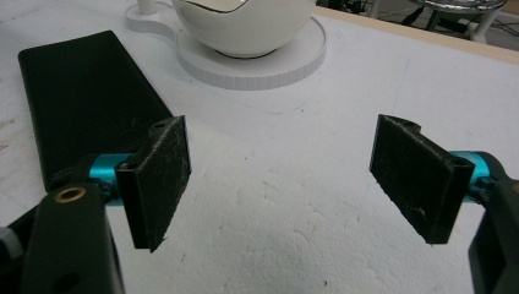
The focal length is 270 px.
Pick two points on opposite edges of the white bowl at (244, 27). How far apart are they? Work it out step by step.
Physical size: about 10.2 cm
Edges: (186, 28), (300, 28)
Apparent size = 300 - 186 = 114 px
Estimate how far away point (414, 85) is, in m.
0.26
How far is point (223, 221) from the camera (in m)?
0.17
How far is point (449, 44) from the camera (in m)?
0.33
